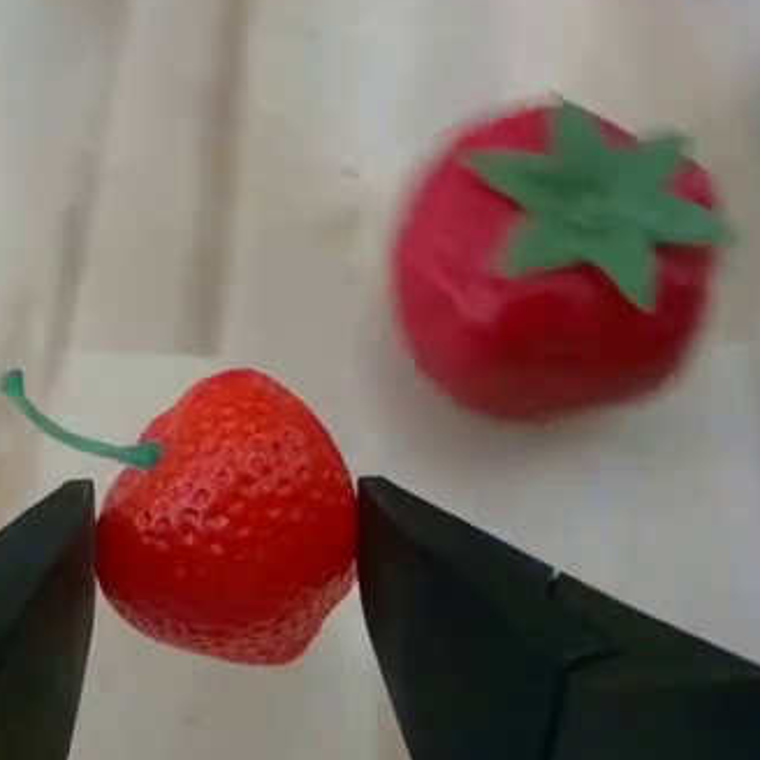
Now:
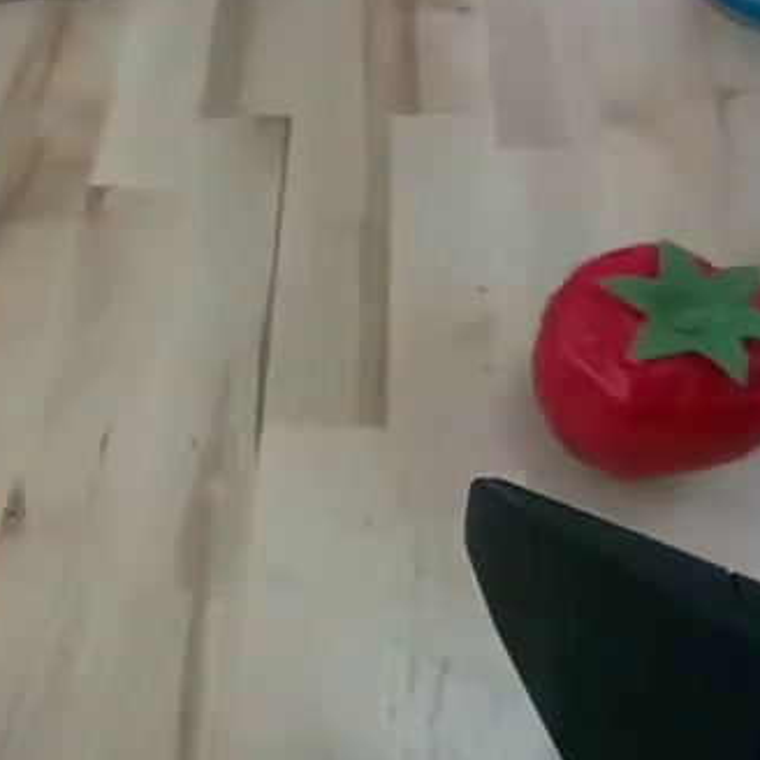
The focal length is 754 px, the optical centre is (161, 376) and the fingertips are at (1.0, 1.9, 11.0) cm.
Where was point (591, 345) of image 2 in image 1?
[454, 252]
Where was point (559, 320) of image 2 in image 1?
[417, 218]
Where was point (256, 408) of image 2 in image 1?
[54, 329]
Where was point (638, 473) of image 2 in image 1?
[517, 414]
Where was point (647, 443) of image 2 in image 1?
[524, 379]
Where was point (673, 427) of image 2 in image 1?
[554, 360]
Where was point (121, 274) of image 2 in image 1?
out of view
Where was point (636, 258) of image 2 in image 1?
[524, 127]
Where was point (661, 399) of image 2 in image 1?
[539, 325]
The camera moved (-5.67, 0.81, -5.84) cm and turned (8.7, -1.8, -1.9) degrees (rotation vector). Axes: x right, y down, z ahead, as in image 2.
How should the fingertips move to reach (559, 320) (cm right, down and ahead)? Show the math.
Same point in image 1: (417, 218)
Lens distortion: small
Corrected for the turn = (417, 218) rotated by (-8.7, 1.8, 1.9) degrees = (442, 342)
Parallax in x = 442 - 559 = -117 px
Pixels from centre = 442 - 161 = 281 px
Depth = (focal length * move right - pixels from centre * move ahead) / parallax = (754 * (-5.67) - 281 * (-5.84)) / (-117) = (-4275.18 - (-1641.04)) / (-117) = -2634.14 / (-117) = 22.5 cm
Right of the camera = (x - centre x) * depth / focal length = (559 - 161) * 22.5 / 754 = 11.9 cm
Down from the camera = (y - centre y) * depth / focal length = (320 - 376) * 22.5 / 754 = -1.7 cm
Offset = (right, down, depth) - fingertips = (11.9, -1.7, 22.5) - (1.0, 1.9, 11.0) = (10.9, -3.6, 11.5) cm
If I closed now, would that point be between the fingertips? no
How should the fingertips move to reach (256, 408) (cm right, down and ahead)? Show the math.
Same point in image 1: (54, 329)
Lens distortion: small
Corrected for the turn = (54, 329) rotated by (-8.7, 1.8, 1.9) degrees = (78, 441)
Parallax in x = 78 - 256 = -178 px
Pixels from centre = 78 - 161 = -83 px
Depth = (focal length * move right - pixels from centre * move ahead) / parallax = (754 * (-5.67) - (-83) * (-5.84)) / (-178) = (-4275.18 - 484.72) / (-178) = -4759.9 / (-178) = 26.7 cm
Right of the camera = (x - centre x) * depth / focal length = (256 - 161) * 26.7 / 754 = 3.4 cm
Down from the camera = (y - centre y) * depth / focal length = (408 - 376) * 26.7 / 754 = 1.1 cm
Offset = (right, down, depth) - fingertips = (3.4, 1.1, 26.7) - (1.0, 1.9, 11.0) = (2.4, -0.8, 15.7) cm
If I closed now, would that point be between the fingertips? no
